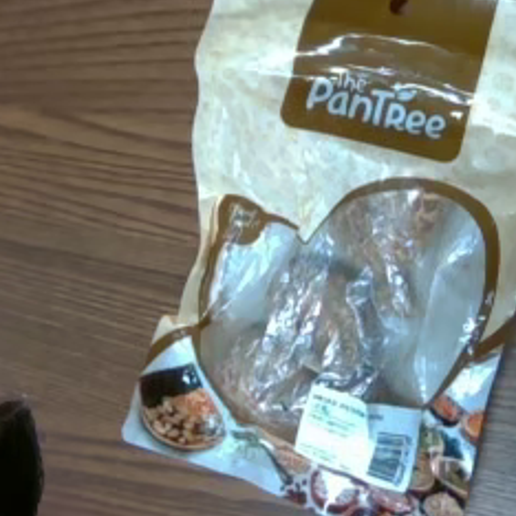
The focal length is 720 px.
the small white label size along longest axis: 0.05 m.
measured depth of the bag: 0.27 m.
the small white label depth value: 0.29 m.
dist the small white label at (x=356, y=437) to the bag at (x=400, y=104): 0.14 m.
